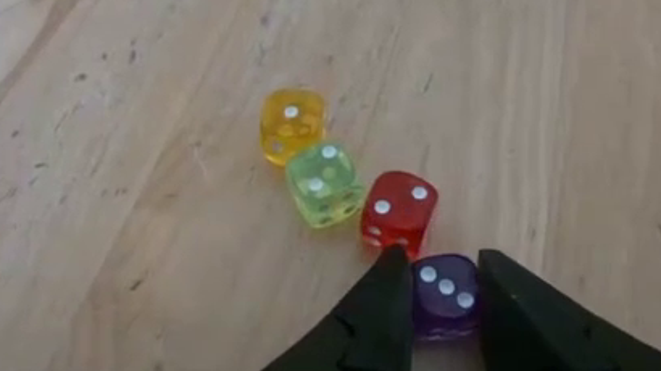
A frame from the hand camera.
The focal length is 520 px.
closest to cam between point 87,368 and point 526,18?
a: point 87,368 b: point 526,18
a
I need to know which is nearer the camera, point 91,76 or point 347,195.
a: point 347,195 b: point 91,76
a
Which is closest to the camera between point 105,39 and point 34,197?
a: point 105,39 b: point 34,197
b
Camera distance of point 152,144?
a: 0.13 metres b: 0.03 metres c: 0.01 metres d: 0.06 metres
a
how far is point 87,368 from point 105,39 in real life
a: 0.09 metres b: 0.05 metres
a
